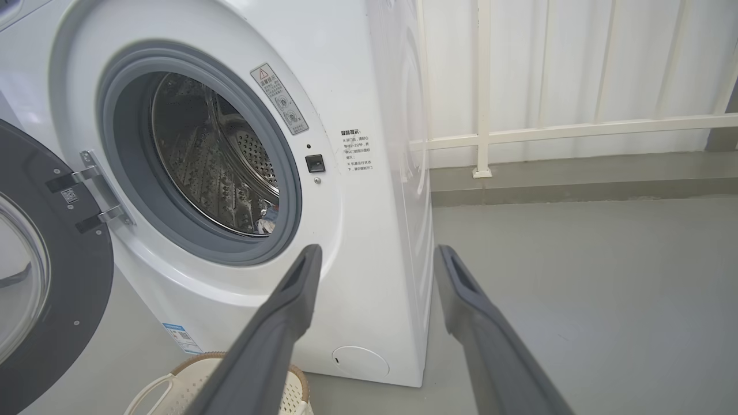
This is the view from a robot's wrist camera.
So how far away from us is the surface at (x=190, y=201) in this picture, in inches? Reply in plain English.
I'd say 20.7 inches.
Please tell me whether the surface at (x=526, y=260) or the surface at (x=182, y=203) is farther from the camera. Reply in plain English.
The surface at (x=526, y=260), it's more distant.
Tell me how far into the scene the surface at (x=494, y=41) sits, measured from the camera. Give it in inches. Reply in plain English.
Its depth is about 33.4 inches.
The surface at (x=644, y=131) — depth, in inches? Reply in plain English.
Looks like 33.4 inches.
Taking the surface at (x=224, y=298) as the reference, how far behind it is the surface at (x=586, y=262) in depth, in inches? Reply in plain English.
My estimate is 7.4 inches.
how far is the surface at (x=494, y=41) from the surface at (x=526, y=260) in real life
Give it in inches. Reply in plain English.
Roughly 25.7 inches in a straight line.
